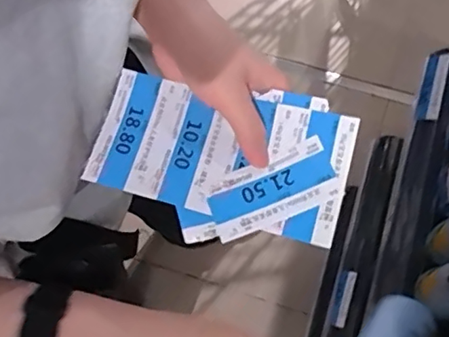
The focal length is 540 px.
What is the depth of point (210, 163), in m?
0.334
